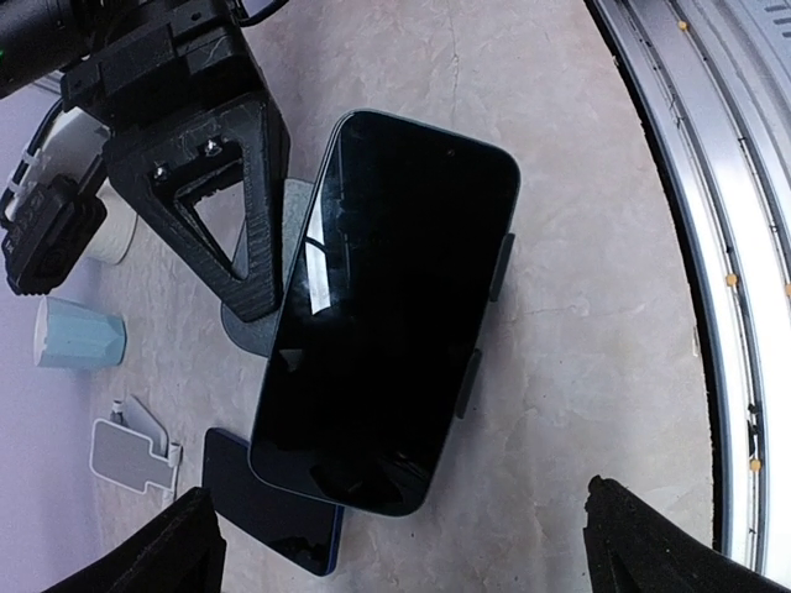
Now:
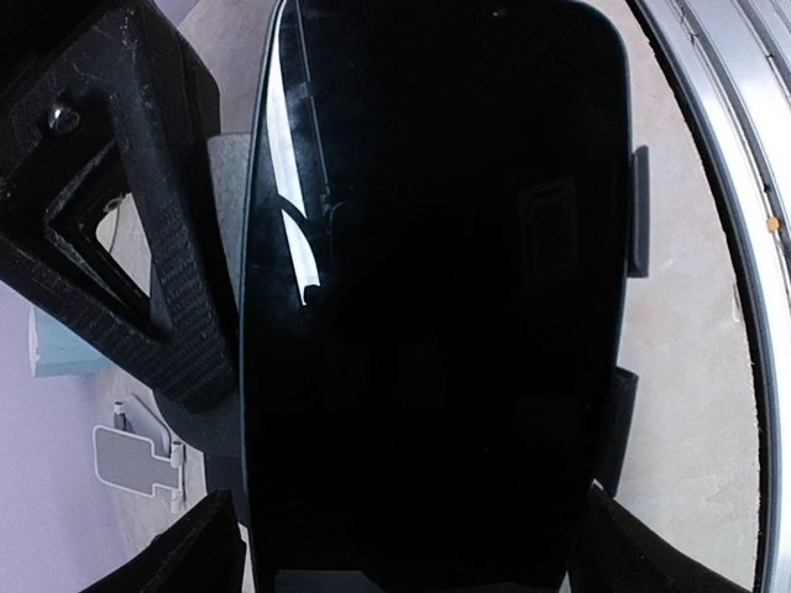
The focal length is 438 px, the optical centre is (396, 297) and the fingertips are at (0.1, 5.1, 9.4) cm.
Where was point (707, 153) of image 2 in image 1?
[681, 219]
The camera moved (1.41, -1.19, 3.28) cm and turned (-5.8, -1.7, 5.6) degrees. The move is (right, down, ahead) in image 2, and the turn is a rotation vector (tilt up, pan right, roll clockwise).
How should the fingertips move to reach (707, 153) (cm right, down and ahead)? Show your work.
Same point in image 1: (681, 219)
Lens distortion: too large to triangulate
Depth ≈ 13.5 cm
Right of the camera ≈ 12.2 cm
Down from the camera ≈ -5.6 cm
Offset = (right, down, depth) - fingertips = (12.2, -5.6, 13.5) - (0.1, 5.1, 9.4) = (12.1, -10.7, 4.1) cm
Between the fingers? no
